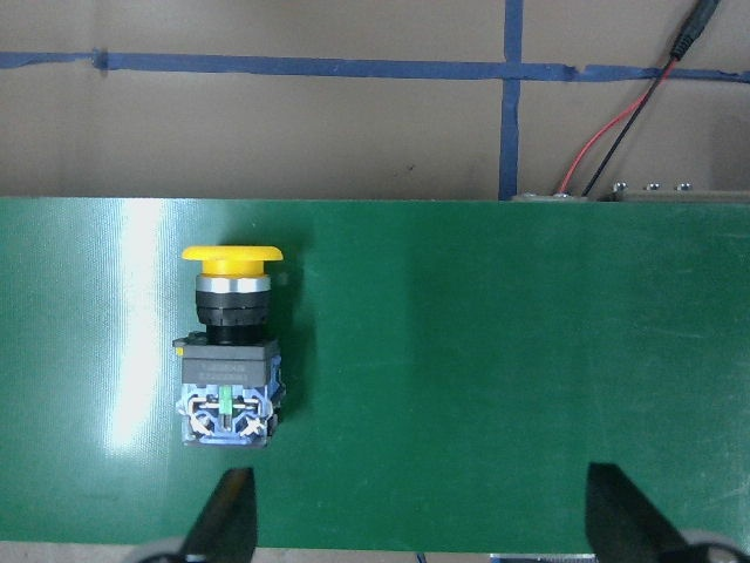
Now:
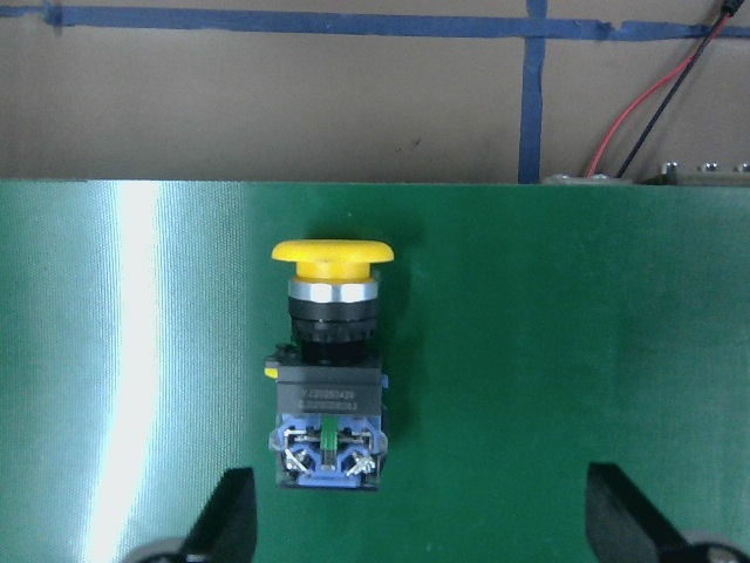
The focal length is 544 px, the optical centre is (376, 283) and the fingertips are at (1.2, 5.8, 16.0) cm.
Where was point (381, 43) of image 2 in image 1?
[379, 84]
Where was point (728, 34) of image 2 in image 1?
[676, 75]
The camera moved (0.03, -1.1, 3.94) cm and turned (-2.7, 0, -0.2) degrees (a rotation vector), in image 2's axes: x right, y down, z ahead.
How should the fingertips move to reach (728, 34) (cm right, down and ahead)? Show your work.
Same point in image 1: (676, 75)
Lens distortion: small
Corrected for the turn = (676, 75) rotated by (2.7, 0, 0.2) degrees = (683, 46)
Disparity in x = 683 − 728 = -45 px
Pixels from centre = 683 − 376 = 307 px
Depth = (focal length × move right − pixels from centre × move ahead) ÷ disparity = (544 × 0.03 − 307 × 3.94) ÷ (-45) = (16.32 − 1209.58) ÷ (-45) = -1193.26 ÷ (-45) = 26.5 cm
Right of the camera ≈ 17.3 cm
Down from the camera ≈ -12.2 cm
Offset = (right, down, depth) − fingertips = (17.3, -12.2, 26.5) − (1.2, 5.8, 16.0) = (16.1, -18.0, 10.5) cm
Between the fingers? no
